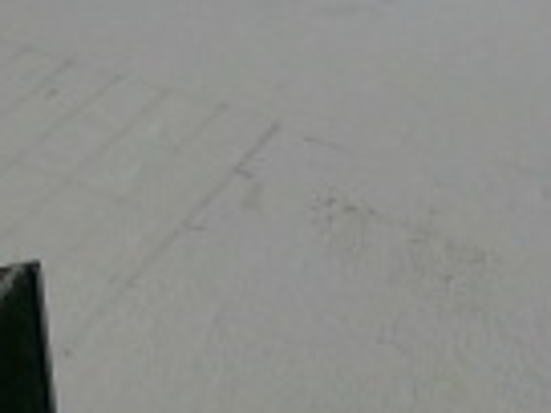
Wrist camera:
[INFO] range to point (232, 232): 8.8 inches
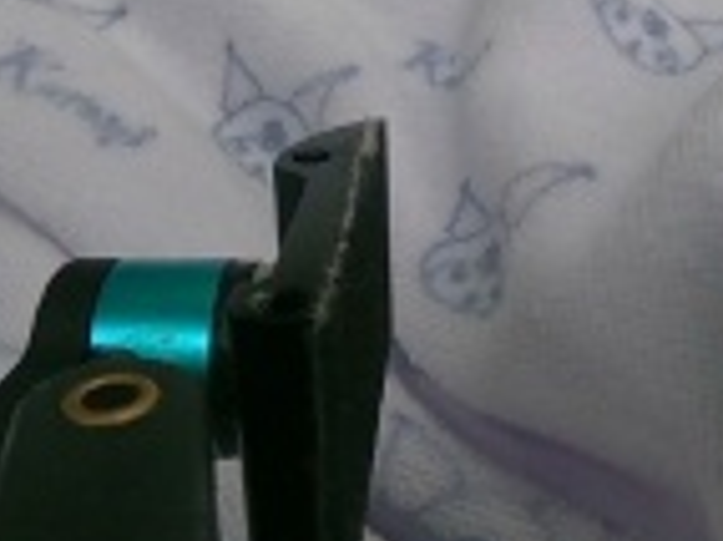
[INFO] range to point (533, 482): 4.7 inches
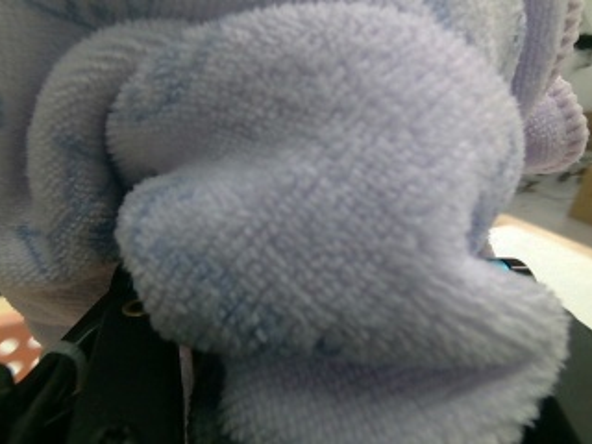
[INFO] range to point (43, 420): 2.5 inches
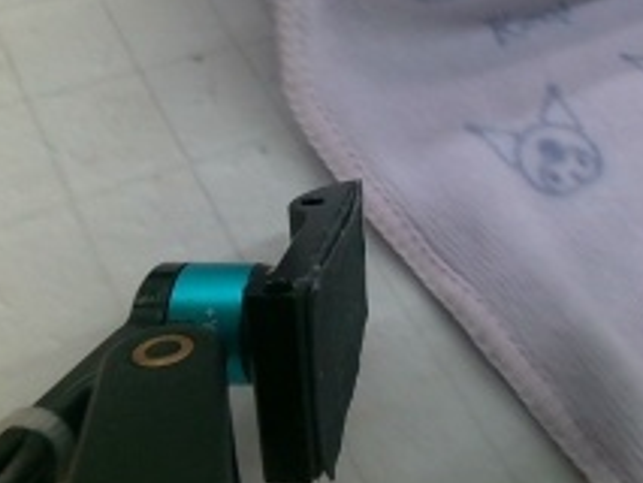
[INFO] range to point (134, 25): 5.5 inches
